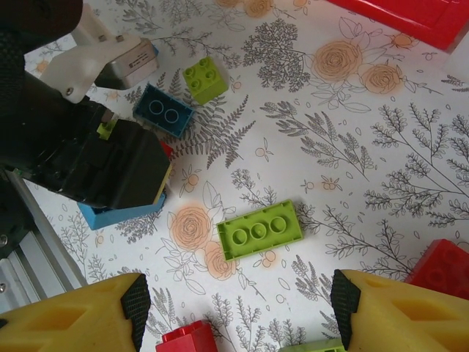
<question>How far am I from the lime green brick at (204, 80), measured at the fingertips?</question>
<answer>Around 21.6 cm</answer>
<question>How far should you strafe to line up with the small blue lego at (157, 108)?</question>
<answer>7.6 cm to the left</answer>
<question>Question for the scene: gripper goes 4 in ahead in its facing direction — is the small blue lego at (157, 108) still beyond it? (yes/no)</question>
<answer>Yes</answer>
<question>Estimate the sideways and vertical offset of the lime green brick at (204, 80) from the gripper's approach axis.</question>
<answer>3.0 cm to the left / 4.0 cm up</answer>
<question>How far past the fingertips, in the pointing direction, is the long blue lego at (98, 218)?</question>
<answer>Around 11.4 cm</answer>
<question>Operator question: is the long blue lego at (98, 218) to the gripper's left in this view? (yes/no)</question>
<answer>Yes</answer>
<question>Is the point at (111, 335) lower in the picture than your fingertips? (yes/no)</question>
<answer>Yes</answer>
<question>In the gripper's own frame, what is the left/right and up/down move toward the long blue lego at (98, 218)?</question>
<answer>10.5 cm to the left / 4.9 cm down</answer>
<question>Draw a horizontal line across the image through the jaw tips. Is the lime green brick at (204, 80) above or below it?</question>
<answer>Above</answer>
